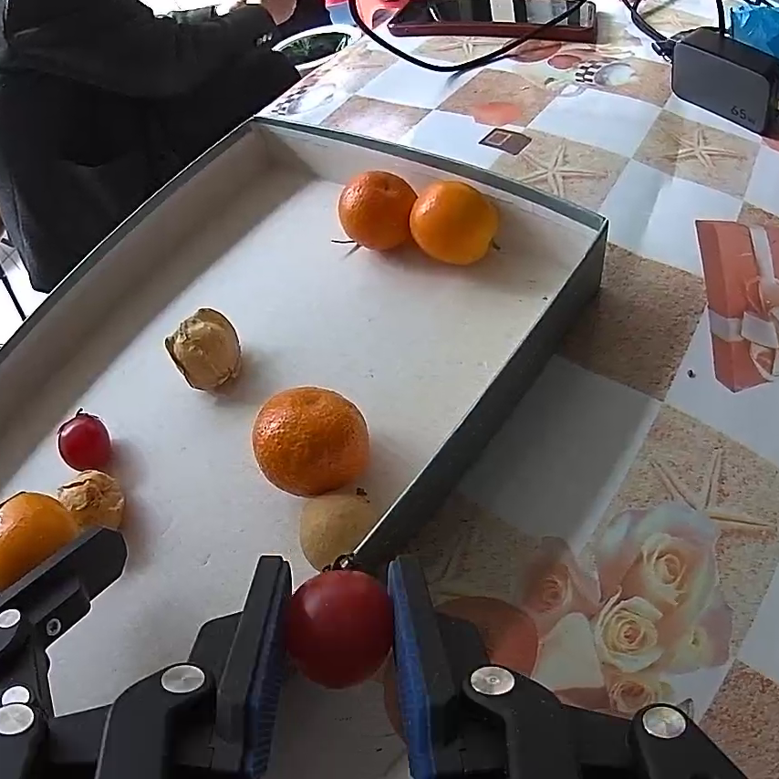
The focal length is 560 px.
**dist the charger located at (722, 74) to the orange located at (312, 441) in centimetres? No need to be exact. Answer in a sentence.**
The segment joining the charger located at (722, 74) and the orange located at (312, 441) has a length of 30 centimeters.

**Is the orange located at (312, 441) small enough across to fit a 5.7 centimeters opening?**
Yes.

**Which sits closer to the camera, the charger located at (722, 74) or the orange located at (312, 441), in this frame? Answer in a sentence.**
For the charger located at (722, 74) versus the orange located at (312, 441), closer to the camera is the orange.

**Please tell me the depth of the small red tomato-like fruit located at (337, 622) as seen from the camera. I need it in centimetres. No need to be exact. Answer in a sentence.**
Measured from the camera, the small red tomato-like fruit located at (337, 622) is 10 centimeters away.

